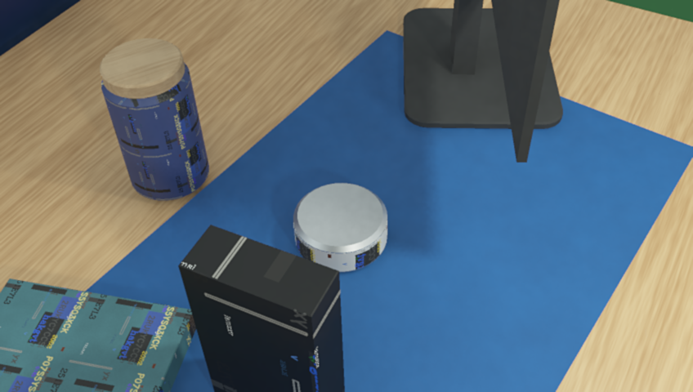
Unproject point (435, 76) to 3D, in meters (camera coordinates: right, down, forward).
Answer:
(0.100, -0.135, 0.869)

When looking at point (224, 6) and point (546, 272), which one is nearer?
point (546, 272)

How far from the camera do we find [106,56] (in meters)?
0.68

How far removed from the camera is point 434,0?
3.271 feet

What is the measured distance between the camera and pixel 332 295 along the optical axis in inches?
19.27

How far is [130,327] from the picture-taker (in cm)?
62.7

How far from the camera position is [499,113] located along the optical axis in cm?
82.2

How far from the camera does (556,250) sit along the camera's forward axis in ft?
2.31

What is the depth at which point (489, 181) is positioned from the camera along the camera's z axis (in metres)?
0.77

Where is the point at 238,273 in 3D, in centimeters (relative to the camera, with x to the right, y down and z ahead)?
(-6.8, 4.9, 48.7)

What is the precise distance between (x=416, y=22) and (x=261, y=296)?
56.1 centimetres

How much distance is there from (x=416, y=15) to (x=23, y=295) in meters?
0.56

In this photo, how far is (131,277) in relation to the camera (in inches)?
27.28

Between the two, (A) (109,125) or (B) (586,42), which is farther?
(B) (586,42)

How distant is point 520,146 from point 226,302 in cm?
25.0

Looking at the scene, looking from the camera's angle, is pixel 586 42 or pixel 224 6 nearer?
pixel 586 42

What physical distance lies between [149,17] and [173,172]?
0.34 m

